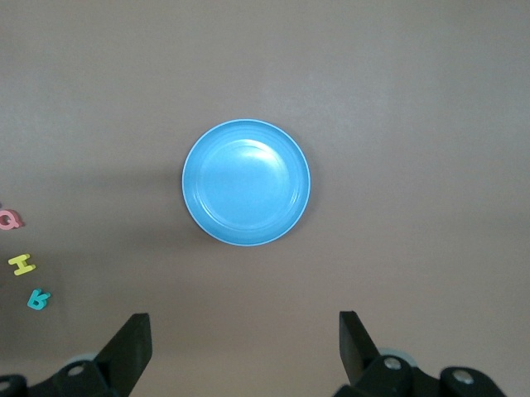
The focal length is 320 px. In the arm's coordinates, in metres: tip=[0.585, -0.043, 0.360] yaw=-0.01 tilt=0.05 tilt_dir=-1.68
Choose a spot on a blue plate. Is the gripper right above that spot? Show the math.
Blue plate: at (247, 179)
Going straight down, the gripper lands at: (258, 199)
Error right in the image ≈ -0.017 m
Error up in the image ≈ 0.033 m
Image right, in the arm's axes = (cos(yaw), sin(yaw)) = (cos(-0.01), sin(-0.01)) = (1.000, -0.010)
Image up, in the arm's axes = (-sin(yaw), cos(yaw)) = (0.010, 1.000)
Move = error right × image right + error up × image up = -0.017 × (1.000, -0.010) + 0.033 × (0.010, 1.000) = (-0.017, 0.033) m
Target = tip + move = (0.585, -0.043) + (-0.017, 0.033) = (0.568, -0.010) m
Length of the move = √((-0.017)² + 0.033²) = 0.037 m
Lined up (within 0.02 m)? 0.037 ≥ 0.02, so no
